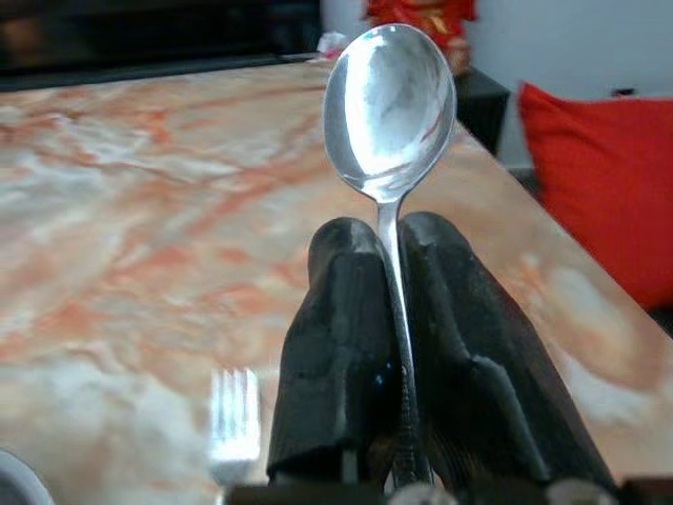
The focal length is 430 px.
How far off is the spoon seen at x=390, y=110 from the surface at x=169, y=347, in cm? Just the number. 21.2
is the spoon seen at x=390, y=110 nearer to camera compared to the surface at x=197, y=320 yes
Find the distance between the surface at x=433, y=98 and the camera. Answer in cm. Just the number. 11.5
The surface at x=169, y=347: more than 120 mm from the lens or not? yes
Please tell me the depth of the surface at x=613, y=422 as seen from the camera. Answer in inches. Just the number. 8.4
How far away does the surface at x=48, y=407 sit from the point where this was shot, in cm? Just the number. 23.4
